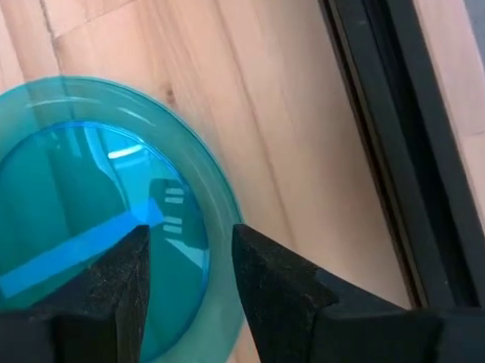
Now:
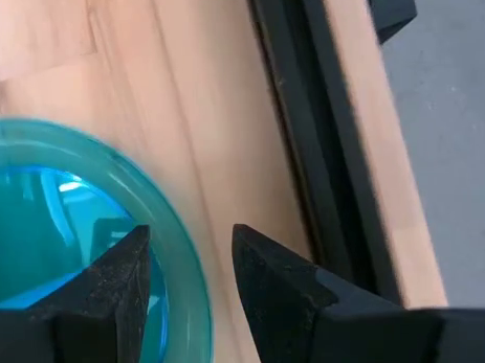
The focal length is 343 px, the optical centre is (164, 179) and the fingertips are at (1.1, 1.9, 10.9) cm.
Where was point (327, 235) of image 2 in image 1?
[394, 163]
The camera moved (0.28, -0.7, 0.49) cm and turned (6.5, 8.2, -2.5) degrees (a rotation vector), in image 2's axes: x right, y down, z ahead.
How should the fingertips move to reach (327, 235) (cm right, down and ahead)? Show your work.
Match in image 1: (394, 163)
Lens distortion: small, but the shift is too small to rely on once the turn is undone
Depth ≈ 12.3 cm
Right of the camera = (x - centre x) × depth / focal length = (327 - 164) × 12.3 / 343 = 5.8 cm
Down from the camera = (y - centre y) × depth / focal length = (235 - 179) × 12.3 / 343 = 2.0 cm
Offset = (right, down, depth) - fingertips = (5.8, 2.0, 12.3) - (1.1, 1.9, 10.9) = (4.7, 0.1, 1.4) cm
Between the fingers? maybe
